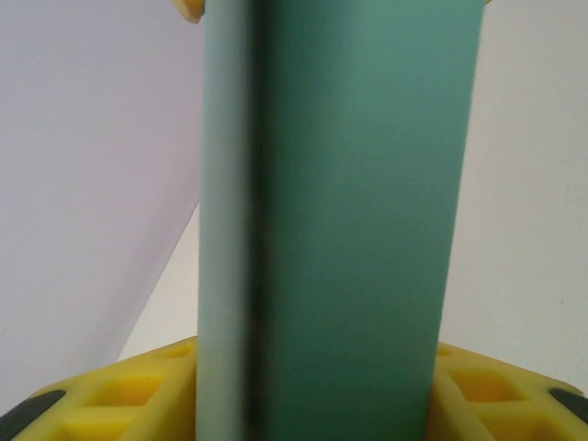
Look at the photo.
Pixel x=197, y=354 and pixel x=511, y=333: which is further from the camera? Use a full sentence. Of pixel x=197, y=354 and pixel x=511, y=333, the one with the larger depth is pixel x=511, y=333.
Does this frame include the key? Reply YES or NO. NO
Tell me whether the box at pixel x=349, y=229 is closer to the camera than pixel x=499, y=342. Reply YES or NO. YES
